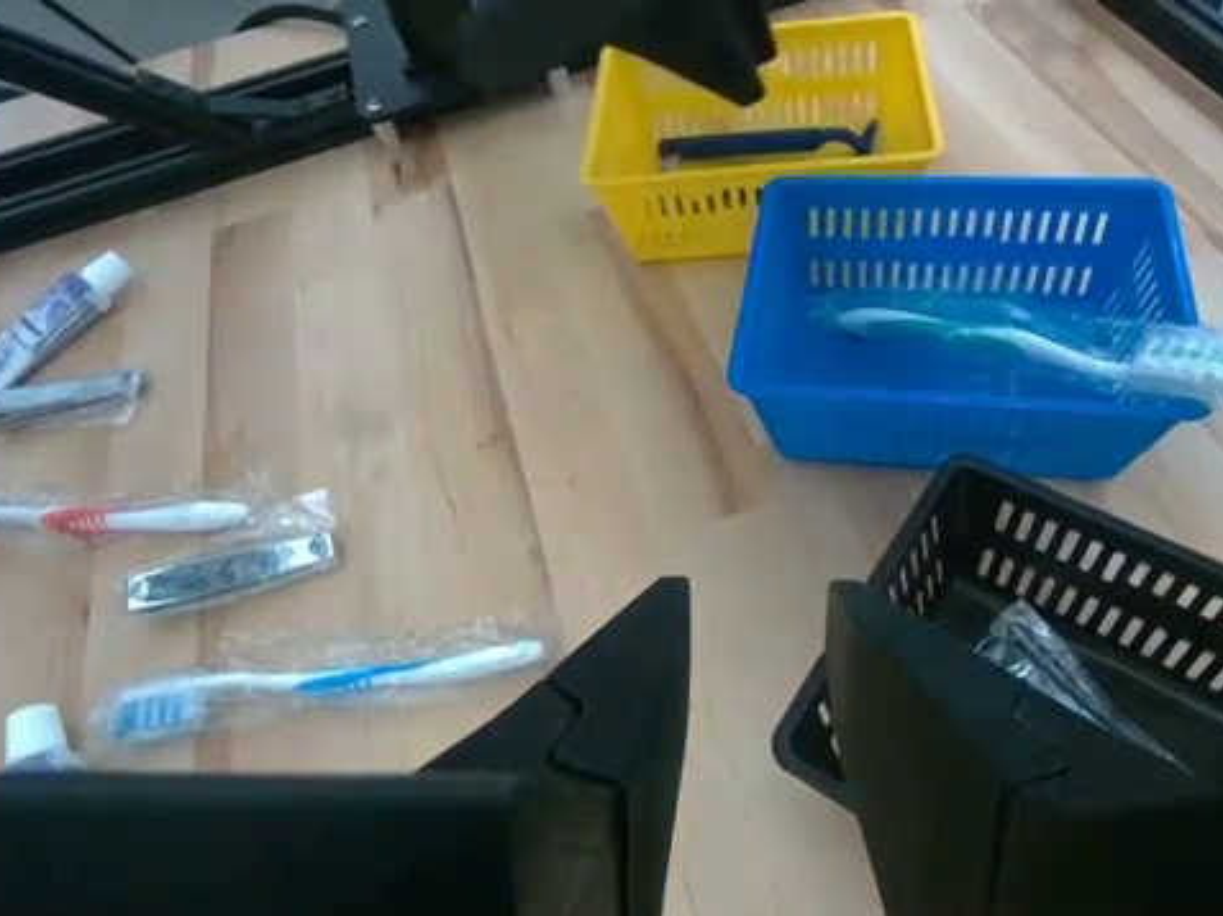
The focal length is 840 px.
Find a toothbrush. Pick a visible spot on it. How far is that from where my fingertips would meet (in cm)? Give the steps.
Where the fingertips would meet: pixel (774, 610), depth: about 10.9 cm
Toothbrush: pixel (157, 709), depth: about 29.7 cm
Forward = object depth - fingertip depth = 29.7 - 10.9 = 18.8 cm
Right of the fingertips: about -20.3 cm
Down from the fingertips: about 6.8 cm
Distance = sqrt(forward^2 + right^2 + down^2) = sqrt(18.8^2 + (-20.3)^2 + 6.8^2) = 28.5 cm
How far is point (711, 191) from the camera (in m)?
0.358
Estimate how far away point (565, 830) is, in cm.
4.4
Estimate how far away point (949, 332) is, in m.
0.316
